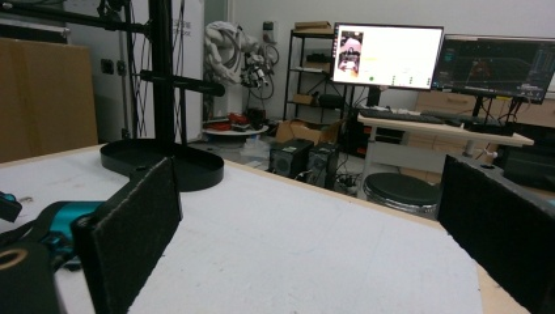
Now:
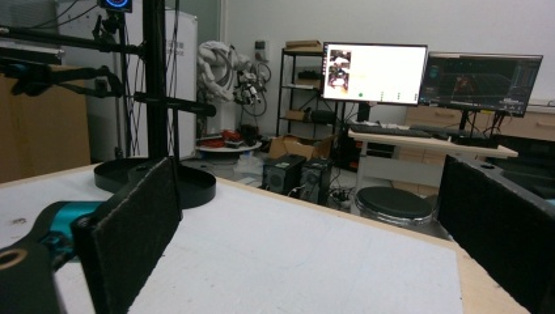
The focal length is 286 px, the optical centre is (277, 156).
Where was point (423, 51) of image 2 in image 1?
[439, 33]
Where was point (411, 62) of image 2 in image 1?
[425, 44]
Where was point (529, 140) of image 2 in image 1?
[545, 128]
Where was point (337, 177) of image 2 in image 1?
[344, 162]
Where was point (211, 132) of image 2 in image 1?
[217, 115]
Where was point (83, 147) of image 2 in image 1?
[90, 127]
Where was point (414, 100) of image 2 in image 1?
[427, 84]
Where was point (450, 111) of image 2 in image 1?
[464, 97]
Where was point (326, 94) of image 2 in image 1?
[336, 78]
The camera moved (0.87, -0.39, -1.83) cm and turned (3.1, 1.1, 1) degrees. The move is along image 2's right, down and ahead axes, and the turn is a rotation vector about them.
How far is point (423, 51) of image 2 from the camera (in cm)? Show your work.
Match in image 1: (439, 33)
Lens distortion: small
Corrected for the turn = (439, 33) rotated by (-3.1, -1.1, -1) degrees = (426, 49)
Shift in x = 426 - 423 = 3 px, too small to triangulate
Depth by eye ~ 164.8 cm
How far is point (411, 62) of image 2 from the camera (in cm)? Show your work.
Match in image 1: (425, 44)
Lens distortion: small
Corrected for the turn = (425, 44) rotated by (-3.1, -1.1, -1) degrees = (414, 60)
Shift in x = 414 - 411 = 3 px, too small to triangulate
Depth by eye ~ 167.5 cm
